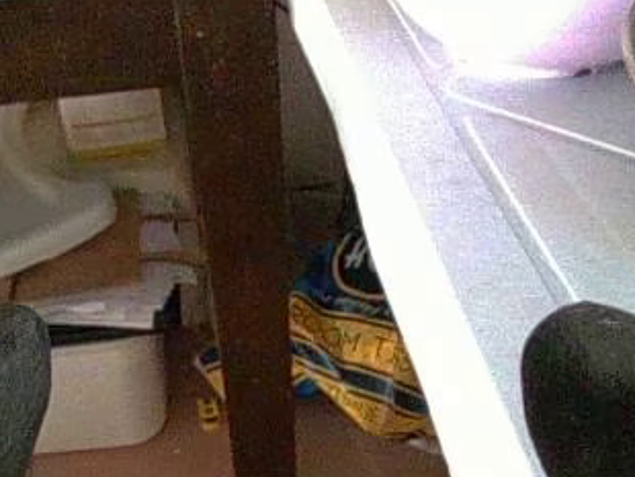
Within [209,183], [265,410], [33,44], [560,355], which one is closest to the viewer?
[560,355]

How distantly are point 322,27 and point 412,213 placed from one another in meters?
0.16

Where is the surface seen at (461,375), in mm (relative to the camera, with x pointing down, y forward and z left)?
(32, 196, -33)

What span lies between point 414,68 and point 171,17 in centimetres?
22.6

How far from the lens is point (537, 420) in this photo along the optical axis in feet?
0.33

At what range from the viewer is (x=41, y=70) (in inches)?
20.09

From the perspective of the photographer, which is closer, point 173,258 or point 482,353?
point 482,353

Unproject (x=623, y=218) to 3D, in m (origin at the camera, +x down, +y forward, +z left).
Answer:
(-0.005, 0.238, -0.083)

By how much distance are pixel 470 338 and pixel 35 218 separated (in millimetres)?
853

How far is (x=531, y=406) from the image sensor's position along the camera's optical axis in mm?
101

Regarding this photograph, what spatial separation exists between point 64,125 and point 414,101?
839 mm

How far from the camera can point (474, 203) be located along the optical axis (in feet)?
0.81

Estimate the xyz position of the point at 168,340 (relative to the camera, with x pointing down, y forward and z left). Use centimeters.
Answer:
(13.5, 109.0, 19.8)

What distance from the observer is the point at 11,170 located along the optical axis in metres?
1.03

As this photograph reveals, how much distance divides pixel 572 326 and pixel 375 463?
3.187ft

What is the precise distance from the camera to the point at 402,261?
0.24m

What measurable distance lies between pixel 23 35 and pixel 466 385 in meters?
0.39

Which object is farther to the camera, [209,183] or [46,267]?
[46,267]

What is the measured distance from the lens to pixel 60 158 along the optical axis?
1051 mm

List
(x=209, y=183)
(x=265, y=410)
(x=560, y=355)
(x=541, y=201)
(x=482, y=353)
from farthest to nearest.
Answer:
(x=265, y=410) → (x=209, y=183) → (x=541, y=201) → (x=482, y=353) → (x=560, y=355)

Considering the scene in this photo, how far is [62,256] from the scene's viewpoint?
95.8 cm

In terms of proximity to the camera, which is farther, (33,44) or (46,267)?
(46,267)

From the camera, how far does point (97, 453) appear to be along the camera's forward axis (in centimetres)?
103.3
